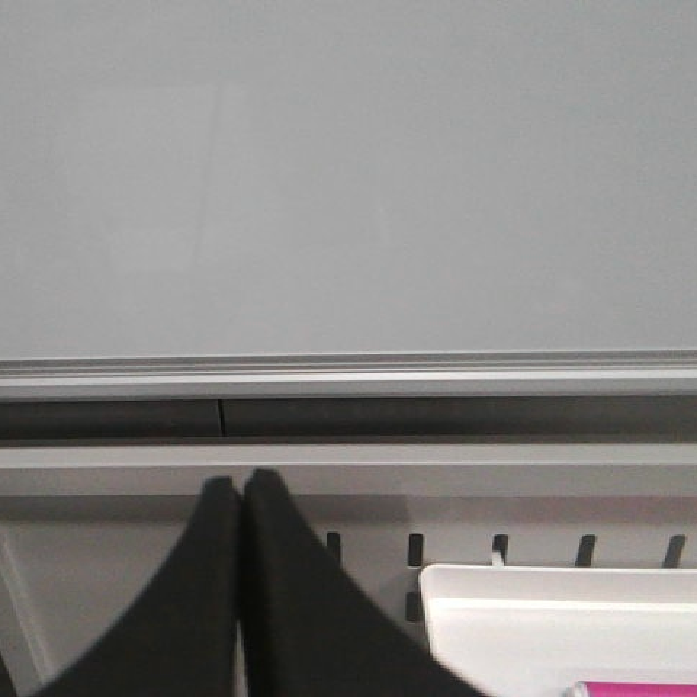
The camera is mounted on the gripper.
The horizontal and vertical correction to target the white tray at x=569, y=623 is sixteen centimetres right and nineteen centimetres down.
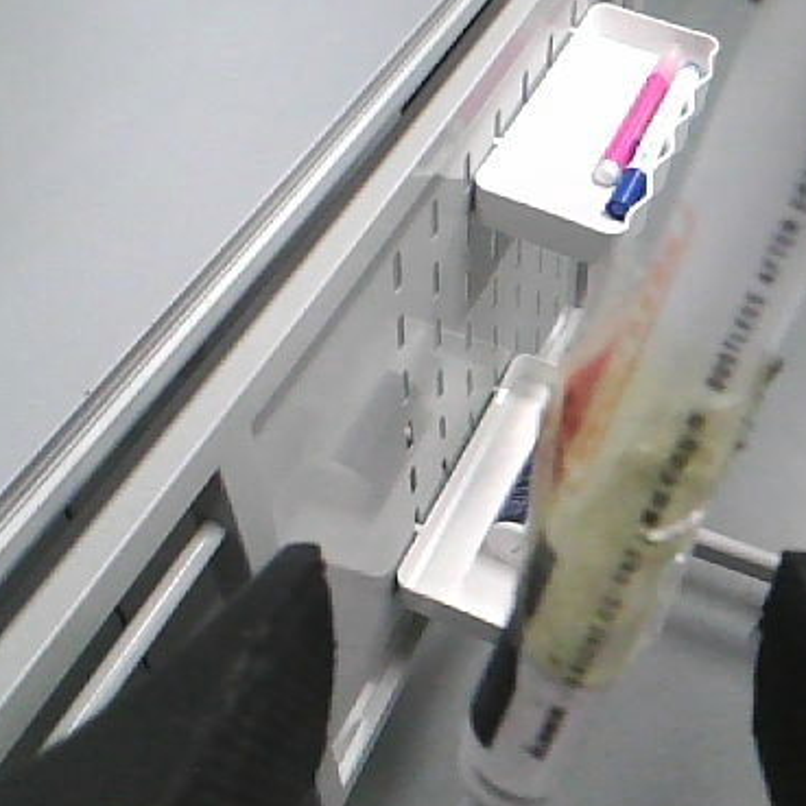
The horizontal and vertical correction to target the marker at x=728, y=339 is two centimetres right and three centimetres up.
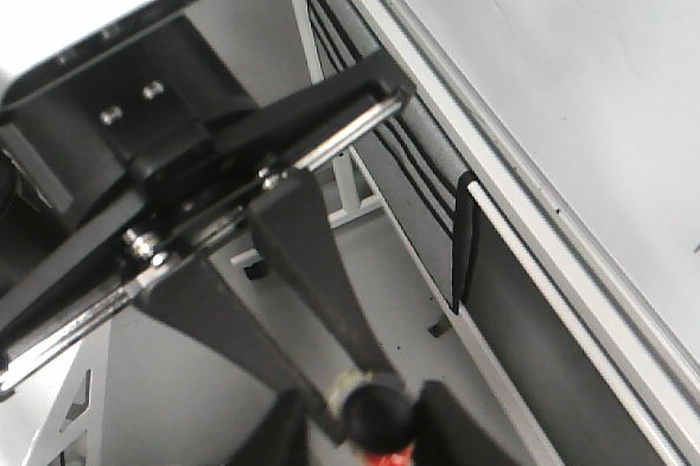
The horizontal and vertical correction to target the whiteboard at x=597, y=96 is eleven centimetres right and five centimetres up.
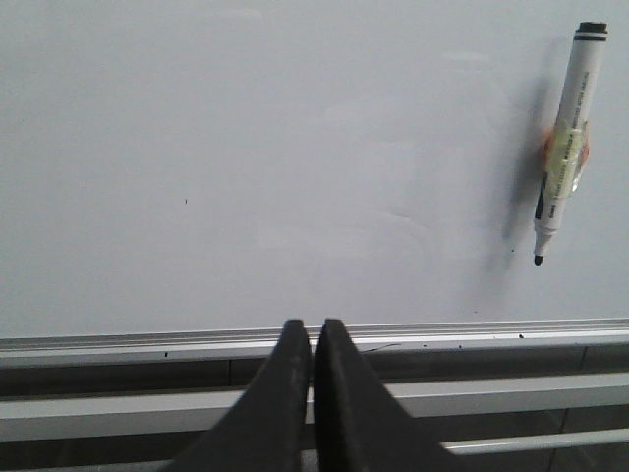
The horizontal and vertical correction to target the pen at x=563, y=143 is fourteen centimetres right and two centimetres up.
